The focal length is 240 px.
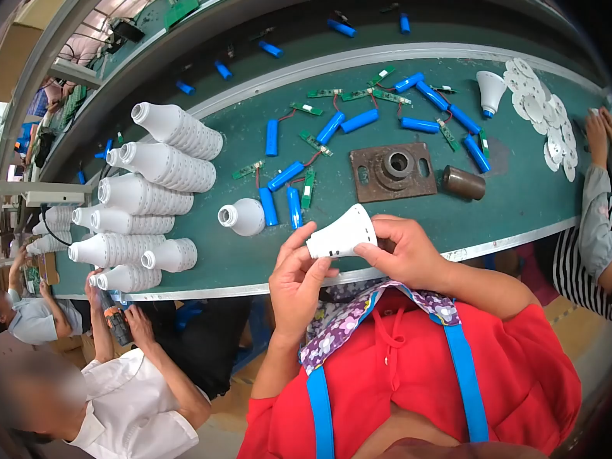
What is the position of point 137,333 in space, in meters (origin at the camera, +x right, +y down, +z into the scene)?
(-0.462, 0.290, 0.490)

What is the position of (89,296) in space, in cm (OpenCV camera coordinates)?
(-63.4, 19.3, 46.3)

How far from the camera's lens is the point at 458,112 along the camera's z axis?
12.68 inches

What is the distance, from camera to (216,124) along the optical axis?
16.84 inches

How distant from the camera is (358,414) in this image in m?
0.16

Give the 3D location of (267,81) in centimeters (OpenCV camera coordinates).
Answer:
(-6.8, -29.2, 39.9)

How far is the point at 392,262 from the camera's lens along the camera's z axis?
231 mm

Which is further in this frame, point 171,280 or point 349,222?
point 171,280

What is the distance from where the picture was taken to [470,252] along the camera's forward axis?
0.34m

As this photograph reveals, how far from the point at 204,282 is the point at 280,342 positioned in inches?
9.80

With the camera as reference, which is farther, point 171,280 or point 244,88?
point 171,280

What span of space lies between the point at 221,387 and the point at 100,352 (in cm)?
46.5

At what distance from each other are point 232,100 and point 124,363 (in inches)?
32.40

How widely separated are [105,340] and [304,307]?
79.4 centimetres

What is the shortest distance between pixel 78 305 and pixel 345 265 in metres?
1.50

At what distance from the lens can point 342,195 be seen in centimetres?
38.2

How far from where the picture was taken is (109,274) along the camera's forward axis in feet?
1.11

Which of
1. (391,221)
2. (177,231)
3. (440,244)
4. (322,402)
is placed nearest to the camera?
(322,402)

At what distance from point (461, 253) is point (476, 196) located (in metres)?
0.10

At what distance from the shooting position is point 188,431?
1.222ft

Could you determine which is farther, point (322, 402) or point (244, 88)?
point (244, 88)

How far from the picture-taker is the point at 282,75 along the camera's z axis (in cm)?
39.2

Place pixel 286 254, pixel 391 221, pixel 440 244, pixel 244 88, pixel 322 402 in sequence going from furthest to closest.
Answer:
pixel 244 88
pixel 440 244
pixel 286 254
pixel 391 221
pixel 322 402
